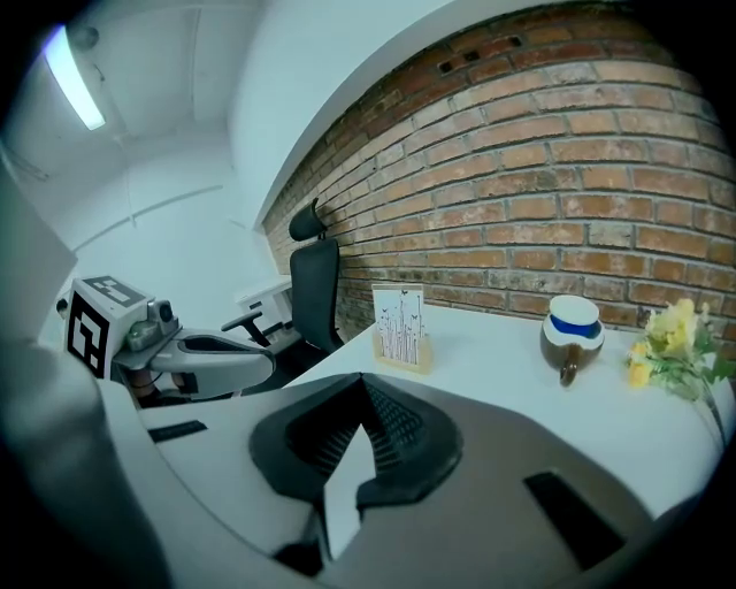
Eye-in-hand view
Need the farther of the spot at pixel (x=350, y=376) and the spot at pixel (x=328, y=150) from the camera. Tell me briefly.

The spot at pixel (x=328, y=150) is further.

What's the distance from my viewpoint to the spot at pixel (x=229, y=165)? Tell me briefly.

Depth: 161.8 centimetres.

Based on this photo, what's the distance between the spot at pixel (x=350, y=376) and the spot at pixel (x=229, y=165)? Tell me briefly.

roughly 290.3 centimetres

Quick one: depth of the spot at pixel (x=511, y=300)? Tell me briefly.

That's 38.9 centimetres.

Depth-wise, the spot at pixel (x=285, y=261) or the spot at pixel (x=261, y=211): which comes first? Tell me briefly.

The spot at pixel (x=261, y=211) is in front.

